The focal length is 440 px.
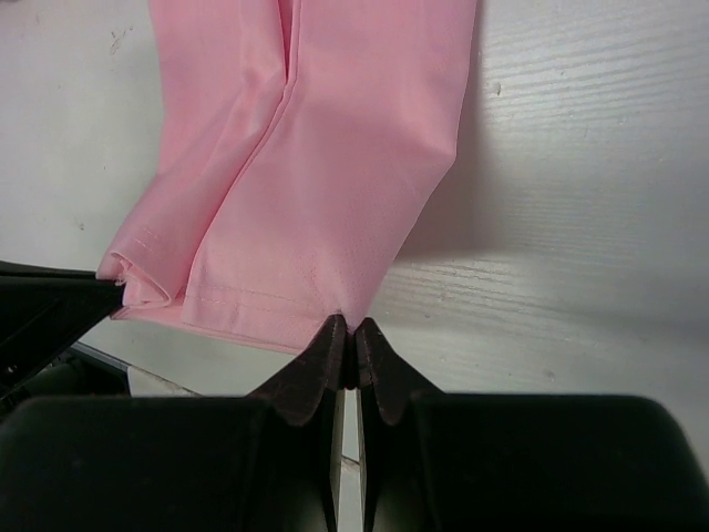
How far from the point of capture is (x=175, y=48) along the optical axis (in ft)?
0.932

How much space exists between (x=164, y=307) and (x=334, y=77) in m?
0.151

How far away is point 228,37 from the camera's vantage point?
0.822ft

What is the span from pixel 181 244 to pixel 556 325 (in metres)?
0.185

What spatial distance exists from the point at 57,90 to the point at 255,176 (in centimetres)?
32.4

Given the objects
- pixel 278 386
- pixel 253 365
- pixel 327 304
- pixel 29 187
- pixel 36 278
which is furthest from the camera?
pixel 29 187

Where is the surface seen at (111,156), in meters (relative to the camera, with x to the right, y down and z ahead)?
(-0.203, -0.091, 0.368)

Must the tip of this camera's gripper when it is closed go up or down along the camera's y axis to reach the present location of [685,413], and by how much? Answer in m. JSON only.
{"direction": "down", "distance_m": 0.037}

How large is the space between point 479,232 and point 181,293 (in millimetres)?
157

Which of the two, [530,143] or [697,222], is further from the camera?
[530,143]

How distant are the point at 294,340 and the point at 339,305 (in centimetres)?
3.2

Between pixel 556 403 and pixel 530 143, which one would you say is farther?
pixel 530 143

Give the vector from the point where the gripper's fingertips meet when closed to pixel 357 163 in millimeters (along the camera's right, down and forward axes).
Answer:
(3, -63, 36)

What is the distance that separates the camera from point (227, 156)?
233mm

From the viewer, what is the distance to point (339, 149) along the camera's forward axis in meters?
0.193

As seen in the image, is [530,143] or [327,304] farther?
[530,143]

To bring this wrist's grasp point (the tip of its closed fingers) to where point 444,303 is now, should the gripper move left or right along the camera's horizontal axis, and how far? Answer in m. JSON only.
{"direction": "right", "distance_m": 0.047}

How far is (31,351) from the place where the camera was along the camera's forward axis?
0.246m

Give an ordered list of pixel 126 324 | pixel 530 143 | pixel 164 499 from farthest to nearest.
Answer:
1. pixel 126 324
2. pixel 530 143
3. pixel 164 499

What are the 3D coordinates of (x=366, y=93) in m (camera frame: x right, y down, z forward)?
(0.007, -0.078, 0.200)

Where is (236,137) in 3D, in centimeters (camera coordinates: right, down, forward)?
(-6.2, -6.9, 23.8)

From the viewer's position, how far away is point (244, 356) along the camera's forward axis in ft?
1.057

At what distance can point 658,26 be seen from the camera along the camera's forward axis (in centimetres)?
14.7

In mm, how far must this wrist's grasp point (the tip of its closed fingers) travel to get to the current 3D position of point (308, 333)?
20

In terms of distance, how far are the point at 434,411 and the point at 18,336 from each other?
0.283 metres

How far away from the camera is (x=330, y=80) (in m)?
0.211

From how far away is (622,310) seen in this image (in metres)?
0.172
